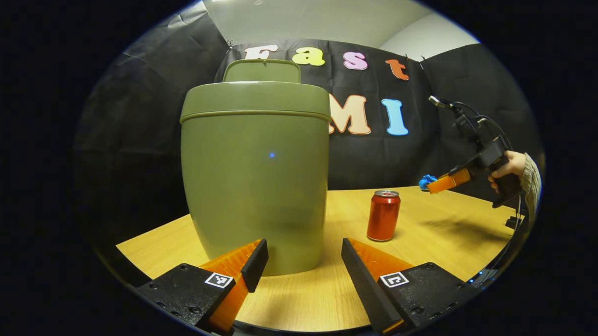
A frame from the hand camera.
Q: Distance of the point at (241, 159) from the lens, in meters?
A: That's 0.151 meters.
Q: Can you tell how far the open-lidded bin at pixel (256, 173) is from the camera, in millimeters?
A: It's about 156 millimeters away.
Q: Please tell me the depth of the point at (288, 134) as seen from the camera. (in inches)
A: Looks like 6.2 inches.
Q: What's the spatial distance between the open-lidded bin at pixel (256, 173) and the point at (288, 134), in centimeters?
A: Best guess: 5.6 centimeters.
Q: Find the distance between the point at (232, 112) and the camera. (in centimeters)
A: Around 14.4 centimeters.
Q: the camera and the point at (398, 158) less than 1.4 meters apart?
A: yep
